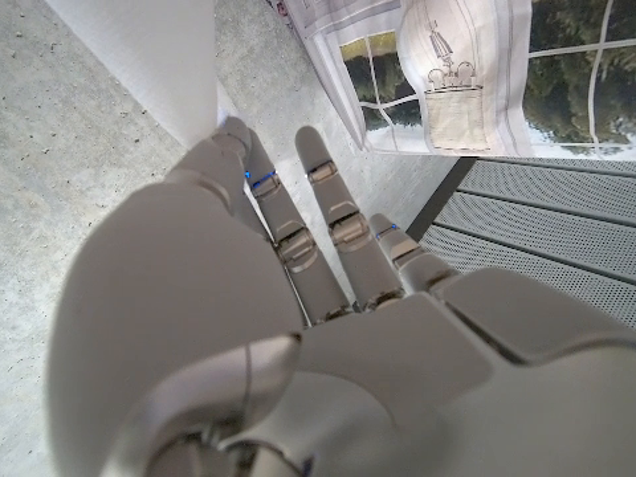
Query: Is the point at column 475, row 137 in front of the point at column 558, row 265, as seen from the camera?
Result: Yep
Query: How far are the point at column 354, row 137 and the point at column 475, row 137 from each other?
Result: Around 33.0 cm
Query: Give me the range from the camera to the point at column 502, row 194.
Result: Around 135.8 cm
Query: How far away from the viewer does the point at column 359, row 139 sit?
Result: Around 81.0 cm
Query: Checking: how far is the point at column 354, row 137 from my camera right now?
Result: Around 81.8 cm
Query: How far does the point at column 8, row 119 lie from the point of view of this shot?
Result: Around 45.2 cm
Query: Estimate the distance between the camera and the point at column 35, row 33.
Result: Around 45.1 cm
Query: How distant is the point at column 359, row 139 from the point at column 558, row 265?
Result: Around 78.4 cm
